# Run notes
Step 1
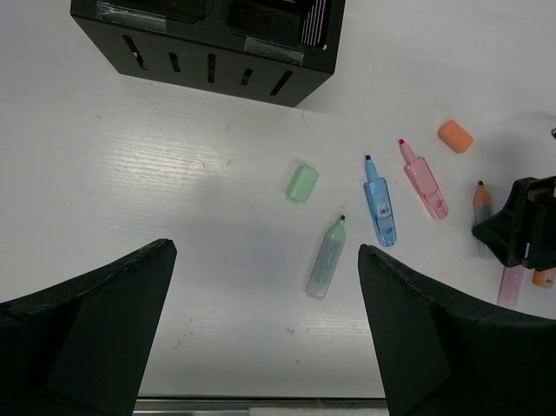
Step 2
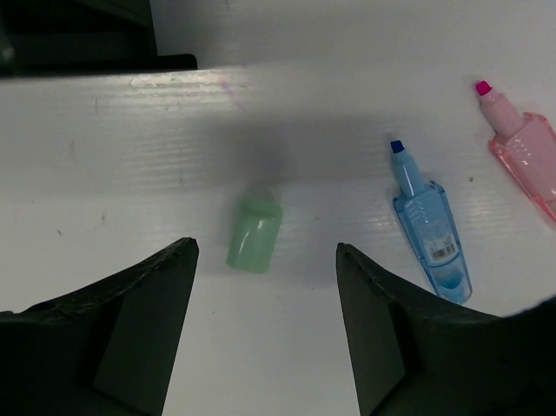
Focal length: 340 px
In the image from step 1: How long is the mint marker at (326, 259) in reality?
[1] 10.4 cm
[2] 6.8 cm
1
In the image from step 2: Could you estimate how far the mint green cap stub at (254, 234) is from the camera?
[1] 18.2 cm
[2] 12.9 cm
1
